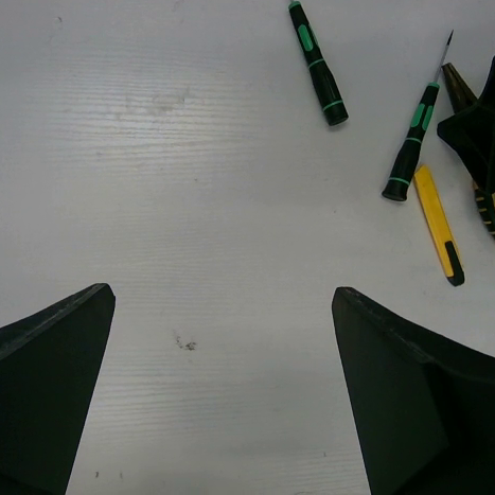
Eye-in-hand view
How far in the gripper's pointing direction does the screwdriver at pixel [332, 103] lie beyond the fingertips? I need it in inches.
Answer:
7.9 inches
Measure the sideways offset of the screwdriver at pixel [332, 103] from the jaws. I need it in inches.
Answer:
3.0 inches right
